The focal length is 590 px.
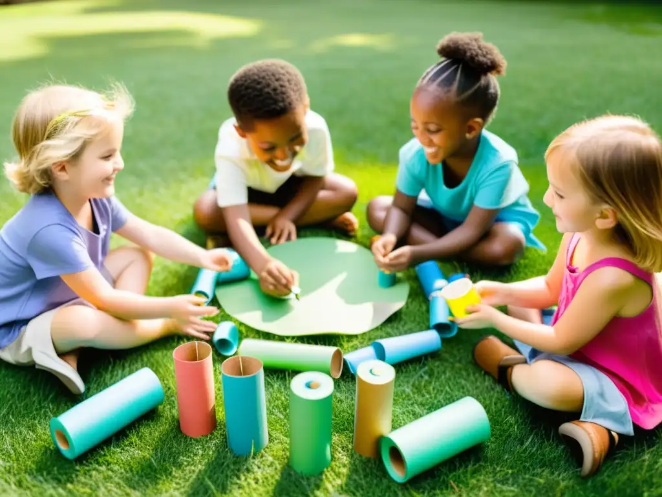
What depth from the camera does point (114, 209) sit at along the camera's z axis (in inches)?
93.0

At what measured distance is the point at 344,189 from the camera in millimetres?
3096

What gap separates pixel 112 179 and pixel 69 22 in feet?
30.7

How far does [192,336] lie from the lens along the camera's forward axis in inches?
90.4

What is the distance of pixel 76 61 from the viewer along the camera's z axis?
6.86 m

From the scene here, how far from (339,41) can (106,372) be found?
23.1 feet

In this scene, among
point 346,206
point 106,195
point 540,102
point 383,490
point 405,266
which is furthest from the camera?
point 540,102

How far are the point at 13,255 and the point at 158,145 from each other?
95.7 inches

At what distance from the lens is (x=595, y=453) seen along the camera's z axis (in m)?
1.64

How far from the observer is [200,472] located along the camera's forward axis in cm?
170

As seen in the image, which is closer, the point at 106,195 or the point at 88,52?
the point at 106,195

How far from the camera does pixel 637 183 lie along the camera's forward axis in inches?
60.3

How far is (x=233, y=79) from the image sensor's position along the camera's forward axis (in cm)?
258

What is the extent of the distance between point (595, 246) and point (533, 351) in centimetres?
49

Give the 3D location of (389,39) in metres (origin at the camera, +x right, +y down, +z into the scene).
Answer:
(0.83, -2.96, 8.34)

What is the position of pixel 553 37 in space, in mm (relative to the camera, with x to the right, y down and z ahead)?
(3115, -2952, 8242)

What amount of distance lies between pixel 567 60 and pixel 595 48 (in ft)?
3.51

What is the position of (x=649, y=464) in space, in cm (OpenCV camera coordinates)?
(91, 62, 168)

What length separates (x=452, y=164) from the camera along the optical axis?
2674 millimetres

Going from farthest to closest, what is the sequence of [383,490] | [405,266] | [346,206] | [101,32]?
1. [101,32]
2. [346,206]
3. [405,266]
4. [383,490]

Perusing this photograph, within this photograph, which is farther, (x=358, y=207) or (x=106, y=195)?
(x=358, y=207)

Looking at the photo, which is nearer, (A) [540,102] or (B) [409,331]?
(B) [409,331]

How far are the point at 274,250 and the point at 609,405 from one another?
5.48 feet
